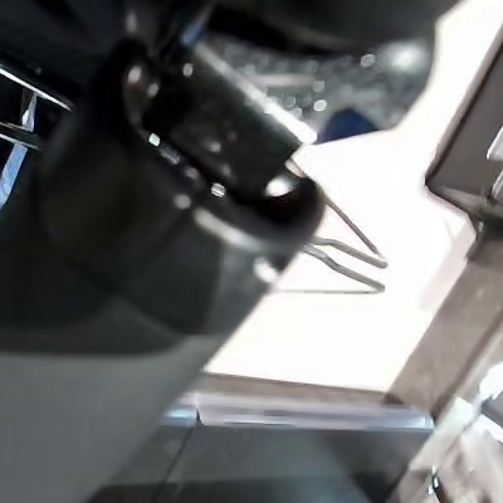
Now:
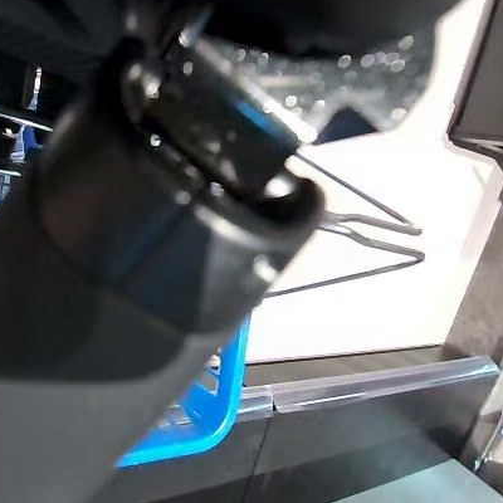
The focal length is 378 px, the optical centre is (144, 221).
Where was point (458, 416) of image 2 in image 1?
[386, 465]
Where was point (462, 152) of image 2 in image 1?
[437, 201]
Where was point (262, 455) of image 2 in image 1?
[177, 464]
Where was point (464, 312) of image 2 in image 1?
[412, 364]
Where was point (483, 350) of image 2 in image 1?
[423, 404]
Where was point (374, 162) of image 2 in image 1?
[345, 195]
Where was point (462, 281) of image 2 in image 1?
[415, 332]
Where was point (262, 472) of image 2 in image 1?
[175, 481]
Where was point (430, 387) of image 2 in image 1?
[362, 430]
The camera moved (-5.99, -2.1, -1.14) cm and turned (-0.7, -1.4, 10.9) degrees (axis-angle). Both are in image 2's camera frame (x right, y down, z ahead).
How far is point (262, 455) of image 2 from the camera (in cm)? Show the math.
In image 1: (177, 464)
Lens distortion: small
Without the rotation = (177, 464) rotated by (0.7, 1.4, -10.9) degrees = (231, 447)
Parallax in x = 231 − 262 = -31 px
Pixels from centre = 231 − 144 = 87 px
Depth = (focal length × move right − pixels from centre × move ahead) ÷ parallax = (378 × (-5.99) − 87 × (-1.14)) ÷ (-31) = (-2264.22 − (-99.18)) ÷ (-31) = -2165.04 ÷ (-31) = 69.8 cm
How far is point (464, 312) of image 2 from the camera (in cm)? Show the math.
In image 1: (412, 364)
Lens distortion: small
Without the rotation = (412, 364) rotated by (0.7, 1.4, -10.9) degrees = (447, 307)
Parallax in x = 447 − 464 = -17 px
Pixels from centre = 447 − 144 = 303 px
Depth = (focal length × move right − pixels from centre × move ahead) ÷ parallax = (378 × (-5.99) − 303 × (-1.14)) ÷ (-17) = (-2264.22 − (-345.42)) ÷ (-17) = -1918.8 ÷ (-17) = 112.9 cm
